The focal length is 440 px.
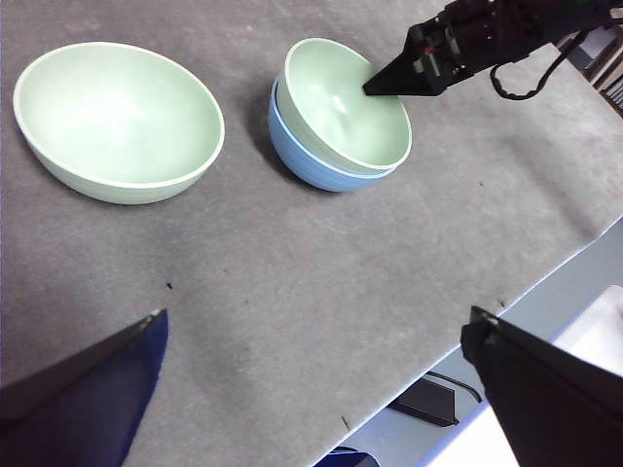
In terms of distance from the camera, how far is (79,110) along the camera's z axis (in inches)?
13.51

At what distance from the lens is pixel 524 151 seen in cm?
63.3

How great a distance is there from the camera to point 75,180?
0.924 feet

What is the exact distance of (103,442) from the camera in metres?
0.099

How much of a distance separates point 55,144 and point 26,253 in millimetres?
84

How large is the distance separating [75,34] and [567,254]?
581mm

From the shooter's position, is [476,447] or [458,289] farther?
[458,289]

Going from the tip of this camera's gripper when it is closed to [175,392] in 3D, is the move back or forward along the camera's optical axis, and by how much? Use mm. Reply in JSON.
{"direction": "forward", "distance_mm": 151}

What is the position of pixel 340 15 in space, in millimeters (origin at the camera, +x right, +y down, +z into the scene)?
(30, -307, 621)

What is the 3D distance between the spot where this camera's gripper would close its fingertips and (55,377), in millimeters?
68

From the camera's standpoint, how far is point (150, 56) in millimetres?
354

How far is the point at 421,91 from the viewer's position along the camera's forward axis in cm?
41.3

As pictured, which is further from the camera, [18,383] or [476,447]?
[476,447]

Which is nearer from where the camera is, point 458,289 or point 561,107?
point 458,289

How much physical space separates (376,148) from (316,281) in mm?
156

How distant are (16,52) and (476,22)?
385 millimetres

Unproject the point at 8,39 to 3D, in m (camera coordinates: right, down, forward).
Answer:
(-0.264, -0.166, 0.374)

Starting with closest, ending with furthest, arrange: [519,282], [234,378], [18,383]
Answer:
[18,383], [234,378], [519,282]

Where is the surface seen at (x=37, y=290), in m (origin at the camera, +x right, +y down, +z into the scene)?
(-0.178, 0.036, 0.281)

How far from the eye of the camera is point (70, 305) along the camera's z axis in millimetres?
284

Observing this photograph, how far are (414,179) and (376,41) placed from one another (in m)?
0.247

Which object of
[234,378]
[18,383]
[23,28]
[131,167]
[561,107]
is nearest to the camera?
[18,383]

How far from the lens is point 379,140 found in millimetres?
444

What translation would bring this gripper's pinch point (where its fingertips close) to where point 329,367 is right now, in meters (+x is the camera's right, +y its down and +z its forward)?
(0.008, 0.074, 0.203)

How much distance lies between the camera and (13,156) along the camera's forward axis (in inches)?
12.71

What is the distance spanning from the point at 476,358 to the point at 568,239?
512 millimetres

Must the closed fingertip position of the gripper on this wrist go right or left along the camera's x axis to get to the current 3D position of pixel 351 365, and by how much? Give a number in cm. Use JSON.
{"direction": "right", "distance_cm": 2.6}
